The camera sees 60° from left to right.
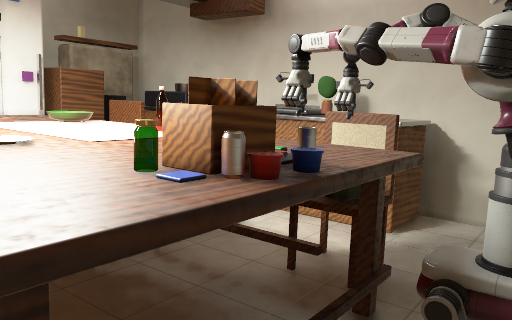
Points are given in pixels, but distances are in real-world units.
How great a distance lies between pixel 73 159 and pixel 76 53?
387.2 cm

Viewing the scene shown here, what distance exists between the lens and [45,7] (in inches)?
206.33

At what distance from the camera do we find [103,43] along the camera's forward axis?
5.159 metres

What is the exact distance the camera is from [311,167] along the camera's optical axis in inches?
53.78

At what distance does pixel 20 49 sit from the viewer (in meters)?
3.922

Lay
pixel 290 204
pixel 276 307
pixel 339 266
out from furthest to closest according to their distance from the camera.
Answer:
1. pixel 339 266
2. pixel 276 307
3. pixel 290 204

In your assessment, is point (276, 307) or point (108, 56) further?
point (108, 56)

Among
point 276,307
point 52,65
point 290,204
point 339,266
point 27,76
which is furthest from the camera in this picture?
point 52,65

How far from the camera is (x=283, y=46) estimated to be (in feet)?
16.009

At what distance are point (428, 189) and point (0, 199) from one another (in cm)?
381.4

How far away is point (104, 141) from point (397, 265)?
1943mm

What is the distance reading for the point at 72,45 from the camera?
4846mm

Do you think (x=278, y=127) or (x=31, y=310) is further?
(x=278, y=127)

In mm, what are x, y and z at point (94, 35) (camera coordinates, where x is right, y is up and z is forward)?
(-2117, 1632, 5787)

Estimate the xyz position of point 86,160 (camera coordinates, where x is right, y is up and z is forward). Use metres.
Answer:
(-0.558, -0.002, 1.454)

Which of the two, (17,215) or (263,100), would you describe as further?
(263,100)

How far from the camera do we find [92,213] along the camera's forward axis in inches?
32.25

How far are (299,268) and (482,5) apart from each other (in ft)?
8.898

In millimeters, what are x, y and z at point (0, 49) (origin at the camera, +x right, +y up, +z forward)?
(-2186, 946, 3777)

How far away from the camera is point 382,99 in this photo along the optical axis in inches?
167.60

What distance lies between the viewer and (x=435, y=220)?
3969 mm

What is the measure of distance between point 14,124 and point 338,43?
2278 mm

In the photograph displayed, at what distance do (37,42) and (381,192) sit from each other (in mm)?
3472
